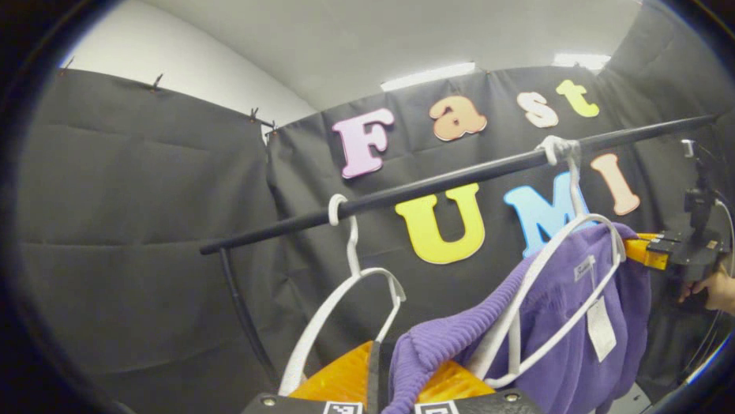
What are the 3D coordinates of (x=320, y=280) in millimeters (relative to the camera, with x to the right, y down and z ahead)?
(-176, 308, 893)

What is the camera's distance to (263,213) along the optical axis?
3.346ft

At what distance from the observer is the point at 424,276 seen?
0.817 metres

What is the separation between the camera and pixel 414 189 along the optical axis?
0.237 meters

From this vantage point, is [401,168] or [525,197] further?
[401,168]

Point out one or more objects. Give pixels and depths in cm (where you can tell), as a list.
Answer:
- empty hanger (328,308)
- rail (463,175): 22.3 cm

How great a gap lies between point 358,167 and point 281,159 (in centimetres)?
40.5

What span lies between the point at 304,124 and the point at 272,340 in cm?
108.7

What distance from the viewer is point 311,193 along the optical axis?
1059 millimetres

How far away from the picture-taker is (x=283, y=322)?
2.732 feet

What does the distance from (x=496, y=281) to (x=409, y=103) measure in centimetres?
90.6

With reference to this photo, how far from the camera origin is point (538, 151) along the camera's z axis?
0.200m

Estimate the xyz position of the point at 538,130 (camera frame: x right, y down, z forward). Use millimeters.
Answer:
(694, -361, 820)

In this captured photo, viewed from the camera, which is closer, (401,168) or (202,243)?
(202,243)

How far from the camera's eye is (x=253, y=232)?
28.9 cm

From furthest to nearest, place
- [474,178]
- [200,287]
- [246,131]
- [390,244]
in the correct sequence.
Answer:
[246,131] > [390,244] > [200,287] > [474,178]

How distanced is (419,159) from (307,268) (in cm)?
64.9

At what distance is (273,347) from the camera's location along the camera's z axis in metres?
0.745
